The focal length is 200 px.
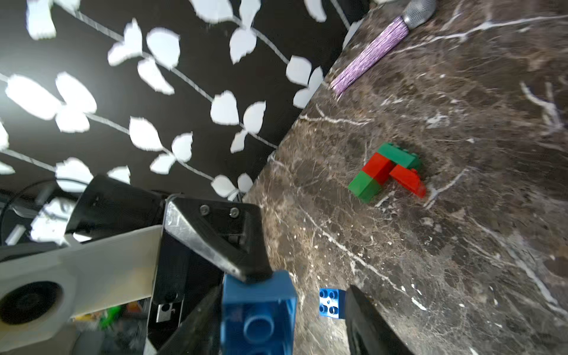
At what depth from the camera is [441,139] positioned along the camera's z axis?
0.309 m

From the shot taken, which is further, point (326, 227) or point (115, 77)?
point (115, 77)

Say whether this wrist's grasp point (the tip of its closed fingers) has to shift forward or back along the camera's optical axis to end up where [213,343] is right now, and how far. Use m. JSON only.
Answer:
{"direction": "back", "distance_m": 0.018}

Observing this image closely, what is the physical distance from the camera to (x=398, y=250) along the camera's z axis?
0.297 meters

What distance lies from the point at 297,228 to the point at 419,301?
0.263 m

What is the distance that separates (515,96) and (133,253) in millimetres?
452

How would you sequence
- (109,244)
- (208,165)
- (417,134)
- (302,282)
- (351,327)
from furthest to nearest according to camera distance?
(208,165)
(302,282)
(417,134)
(109,244)
(351,327)

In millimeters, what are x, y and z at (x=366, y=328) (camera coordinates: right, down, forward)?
(29, 46, 67)

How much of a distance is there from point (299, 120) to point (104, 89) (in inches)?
21.56

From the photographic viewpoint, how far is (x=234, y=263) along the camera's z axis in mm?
96

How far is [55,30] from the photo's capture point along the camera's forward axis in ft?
1.482

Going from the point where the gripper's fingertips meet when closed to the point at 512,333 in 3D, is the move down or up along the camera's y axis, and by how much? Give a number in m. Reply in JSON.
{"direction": "down", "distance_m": 0.087}

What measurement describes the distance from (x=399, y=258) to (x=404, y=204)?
7.8 cm

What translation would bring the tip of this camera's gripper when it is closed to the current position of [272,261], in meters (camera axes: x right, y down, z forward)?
(-0.021, 0.133, 0.399)

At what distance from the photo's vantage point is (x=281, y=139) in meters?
0.758

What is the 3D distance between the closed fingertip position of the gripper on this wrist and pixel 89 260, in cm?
11.3

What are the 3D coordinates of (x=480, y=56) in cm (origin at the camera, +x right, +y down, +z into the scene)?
(31.4, -18.6, 31.3)

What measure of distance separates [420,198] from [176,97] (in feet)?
2.128

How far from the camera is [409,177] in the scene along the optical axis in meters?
0.294

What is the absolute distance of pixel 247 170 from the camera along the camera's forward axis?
774mm

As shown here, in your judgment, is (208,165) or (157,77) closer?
(157,77)

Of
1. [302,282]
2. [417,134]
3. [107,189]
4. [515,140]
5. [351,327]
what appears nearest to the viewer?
[351,327]

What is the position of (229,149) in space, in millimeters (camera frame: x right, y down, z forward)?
(-184, -109, 715)

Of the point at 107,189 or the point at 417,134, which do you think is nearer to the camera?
the point at 107,189

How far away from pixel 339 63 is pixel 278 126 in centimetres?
26.9

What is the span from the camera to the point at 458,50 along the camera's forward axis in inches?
13.50

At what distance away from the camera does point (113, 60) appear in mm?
507
